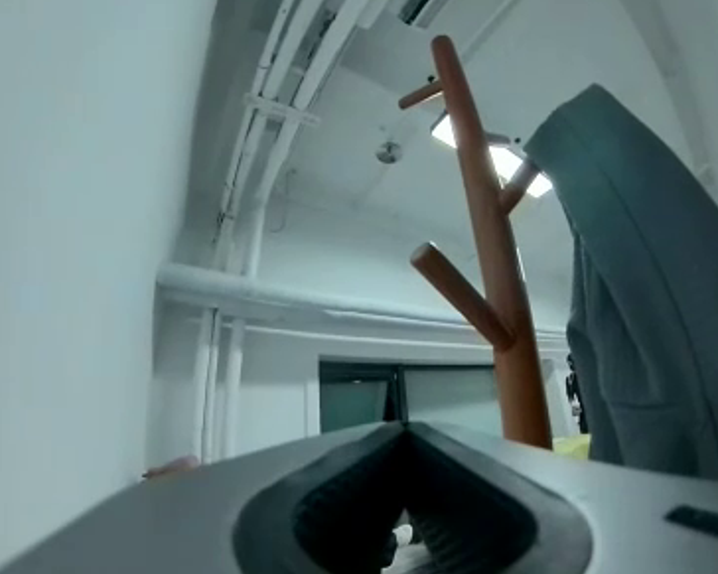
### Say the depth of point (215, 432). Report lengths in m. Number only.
1.514

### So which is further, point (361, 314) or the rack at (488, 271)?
point (361, 314)

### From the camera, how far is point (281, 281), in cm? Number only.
201.5

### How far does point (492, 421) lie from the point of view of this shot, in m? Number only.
2.843

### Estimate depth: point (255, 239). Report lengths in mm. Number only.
1715

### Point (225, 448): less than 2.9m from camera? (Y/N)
Y

